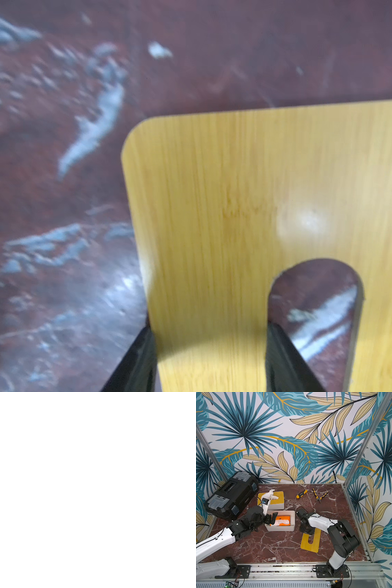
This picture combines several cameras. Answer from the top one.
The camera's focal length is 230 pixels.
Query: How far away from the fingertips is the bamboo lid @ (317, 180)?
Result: roughly 0.070 m
